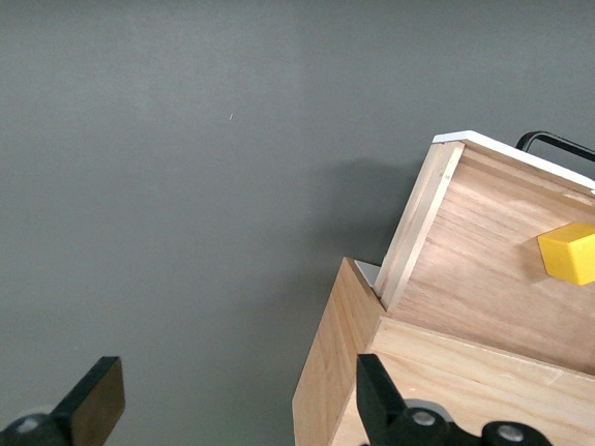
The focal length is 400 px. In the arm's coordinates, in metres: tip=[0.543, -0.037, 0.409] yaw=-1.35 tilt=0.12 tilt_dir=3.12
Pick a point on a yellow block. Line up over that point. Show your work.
Yellow block: pixel (568, 245)
Spot straight below the gripper: (268, 212)
Error right in the image ≈ 0.320 m
Error up in the image ≈ -0.016 m
Image right, in the arm's axes = (cos(yaw), sin(yaw)) = (cos(-1.35), sin(-1.35)) = (0.219, -0.976)
Image up, in the arm's axes = (-sin(yaw), cos(yaw)) = (0.976, 0.219)
Move = error right × image right + error up × image up = 0.320 × (0.219, -0.976) + (-0.016) × (0.976, 0.219) = (0.054, -0.316) m
New position = tip + move = (0.543, -0.037) + (0.054, -0.316) = (0.597, -0.353) m
Length of the move = √(0.054² + (-0.316)²) = 0.321 m
Lined up before moving (within 0.02 m)? 0.321 ≥ 0.02, so no
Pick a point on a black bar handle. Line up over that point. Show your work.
Black bar handle: pixel (545, 137)
Spot straight below the gripper: (268, 212)
Error right in the image ≈ 0.293 m
Error up in the image ≈ 0.097 m
Image right, in the arm's axes = (cos(yaw), sin(yaw)) = (cos(-1.35), sin(-1.35)) = (0.219, -0.976)
Image up, in the arm's axes = (-sin(yaw), cos(yaw)) = (0.976, 0.219)
Move = error right × image right + error up × image up = 0.293 × (0.219, -0.976) + 0.097 × (0.976, 0.219) = (0.159, -0.265) m
New position = tip + move = (0.543, -0.037) + (0.159, -0.265) = (0.702, -0.302) m
Length of the move = √(0.159² + (-0.265)²) = 0.309 m
Lined up before moving (within 0.02 m)? 0.309 ≥ 0.02, so no
